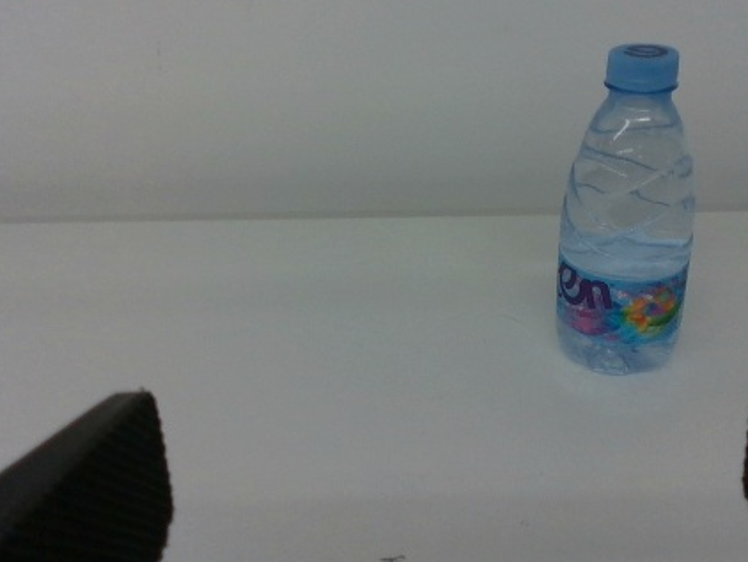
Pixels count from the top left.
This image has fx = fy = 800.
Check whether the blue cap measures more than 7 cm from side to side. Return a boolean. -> false
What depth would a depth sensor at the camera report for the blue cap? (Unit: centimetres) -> approx. 35.5 cm
